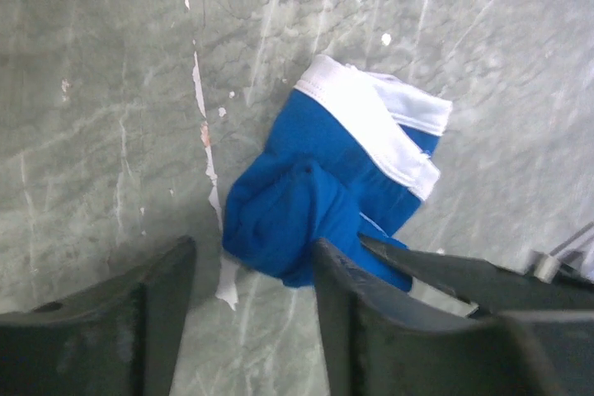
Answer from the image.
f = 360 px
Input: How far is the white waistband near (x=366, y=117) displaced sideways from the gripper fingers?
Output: Right: 5.1 centimetres.
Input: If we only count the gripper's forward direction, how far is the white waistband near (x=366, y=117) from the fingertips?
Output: 4.8 centimetres.
